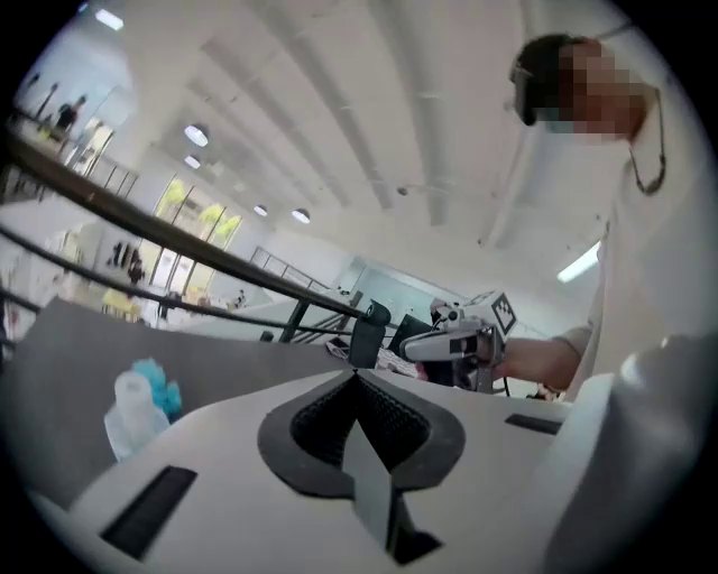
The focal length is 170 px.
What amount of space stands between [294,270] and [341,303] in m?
4.458

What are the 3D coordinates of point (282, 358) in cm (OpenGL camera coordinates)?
(-27.9, -26.4, -57.4)

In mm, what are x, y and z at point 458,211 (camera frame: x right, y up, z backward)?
(1877, 1420, -2720)

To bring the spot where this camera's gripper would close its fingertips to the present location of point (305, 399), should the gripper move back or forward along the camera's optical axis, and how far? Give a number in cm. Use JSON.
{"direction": "back", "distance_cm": 4.1}

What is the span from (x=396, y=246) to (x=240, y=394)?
4093 mm

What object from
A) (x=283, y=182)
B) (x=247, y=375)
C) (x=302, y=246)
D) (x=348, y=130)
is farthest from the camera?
(x=302, y=246)

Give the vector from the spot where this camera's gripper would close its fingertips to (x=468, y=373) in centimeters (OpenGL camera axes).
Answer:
(14.6, -6.6, -8.5)

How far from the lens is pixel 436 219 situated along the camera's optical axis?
3.272 metres

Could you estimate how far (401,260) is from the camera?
3.968 m

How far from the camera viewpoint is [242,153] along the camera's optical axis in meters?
3.268

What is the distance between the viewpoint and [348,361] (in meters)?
0.888

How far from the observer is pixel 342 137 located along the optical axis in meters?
2.408

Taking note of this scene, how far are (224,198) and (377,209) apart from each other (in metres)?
5.504

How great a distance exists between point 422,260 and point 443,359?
3867mm

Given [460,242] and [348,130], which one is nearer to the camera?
[348,130]

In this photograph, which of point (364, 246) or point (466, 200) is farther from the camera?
point (364, 246)

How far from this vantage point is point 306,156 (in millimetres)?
3081

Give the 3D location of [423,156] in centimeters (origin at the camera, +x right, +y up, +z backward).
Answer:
(101.3, 201.1, -211.1)

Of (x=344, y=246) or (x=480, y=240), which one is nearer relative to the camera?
(x=480, y=240)

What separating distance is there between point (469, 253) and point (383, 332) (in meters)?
3.146

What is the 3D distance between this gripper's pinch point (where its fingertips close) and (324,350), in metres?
0.831

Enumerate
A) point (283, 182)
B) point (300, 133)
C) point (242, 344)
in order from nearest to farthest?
1. point (242, 344)
2. point (300, 133)
3. point (283, 182)

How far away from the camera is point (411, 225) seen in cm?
381.6

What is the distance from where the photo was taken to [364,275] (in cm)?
479.2

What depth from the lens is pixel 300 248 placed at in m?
5.232

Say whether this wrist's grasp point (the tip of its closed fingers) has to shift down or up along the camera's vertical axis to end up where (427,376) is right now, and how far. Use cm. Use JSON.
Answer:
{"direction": "down", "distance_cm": 7.6}

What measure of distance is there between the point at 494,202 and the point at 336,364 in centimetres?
302.6
